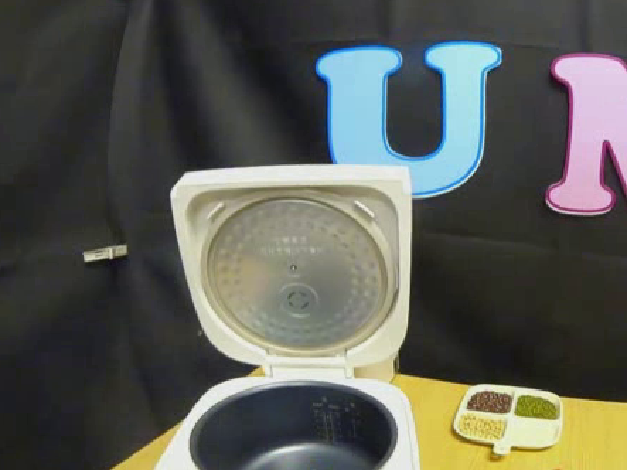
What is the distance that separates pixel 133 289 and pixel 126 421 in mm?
363

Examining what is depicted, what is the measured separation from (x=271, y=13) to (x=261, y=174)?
589 millimetres

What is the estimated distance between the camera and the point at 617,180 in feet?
1.903

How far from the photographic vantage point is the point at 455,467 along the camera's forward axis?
0.486 m

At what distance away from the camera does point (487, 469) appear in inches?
18.54

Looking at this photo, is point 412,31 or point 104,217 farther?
point 104,217

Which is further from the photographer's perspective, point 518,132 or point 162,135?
point 162,135

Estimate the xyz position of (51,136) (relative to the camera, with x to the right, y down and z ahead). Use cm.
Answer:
(-55.8, -23.7, 81.0)

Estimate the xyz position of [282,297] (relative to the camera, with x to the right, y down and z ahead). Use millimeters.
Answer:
(-35, 75, 477)

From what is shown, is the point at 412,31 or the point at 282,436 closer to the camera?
the point at 282,436

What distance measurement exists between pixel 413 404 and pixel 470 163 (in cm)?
45.2

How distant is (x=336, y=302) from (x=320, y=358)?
0.083m

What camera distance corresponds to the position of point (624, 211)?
1.895ft

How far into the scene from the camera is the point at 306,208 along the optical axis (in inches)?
16.75

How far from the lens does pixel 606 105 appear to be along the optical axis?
56.6 cm

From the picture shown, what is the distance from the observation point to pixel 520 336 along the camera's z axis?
68.5 cm

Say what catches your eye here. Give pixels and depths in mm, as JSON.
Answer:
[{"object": "sectioned dish", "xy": [508, 416], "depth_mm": 566}, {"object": "white rice cooker", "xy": [289, 452], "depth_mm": 475}]

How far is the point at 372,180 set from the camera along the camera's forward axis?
0.400 metres
